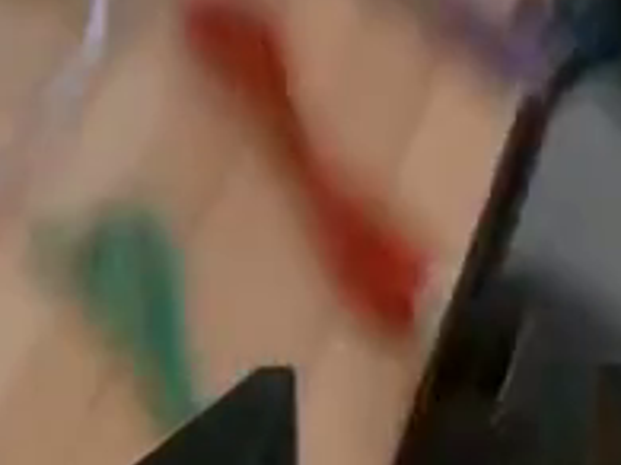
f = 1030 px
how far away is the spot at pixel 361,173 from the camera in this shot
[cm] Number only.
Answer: 41.3
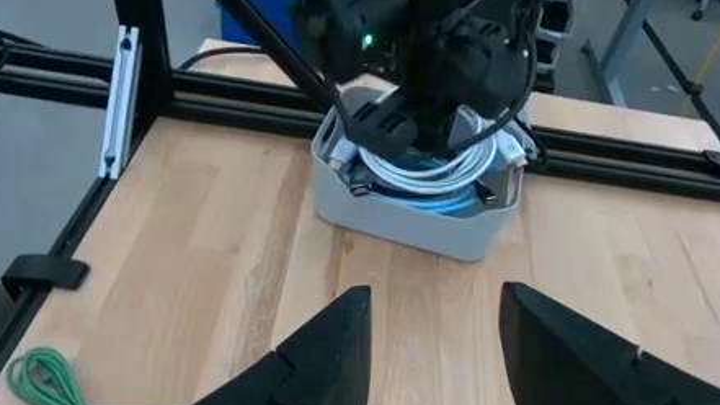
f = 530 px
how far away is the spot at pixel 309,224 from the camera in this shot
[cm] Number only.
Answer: 52.6
